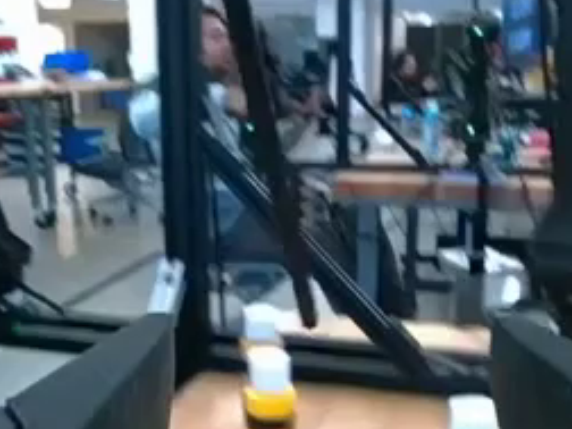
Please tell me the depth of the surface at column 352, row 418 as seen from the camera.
617 mm.
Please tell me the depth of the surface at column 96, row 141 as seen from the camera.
5250 mm.
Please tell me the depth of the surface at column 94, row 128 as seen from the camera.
5270 mm.
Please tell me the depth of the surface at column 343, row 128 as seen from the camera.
2122 mm.
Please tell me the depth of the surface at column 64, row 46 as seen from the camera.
5163 mm.
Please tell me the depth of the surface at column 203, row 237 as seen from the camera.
696 mm.
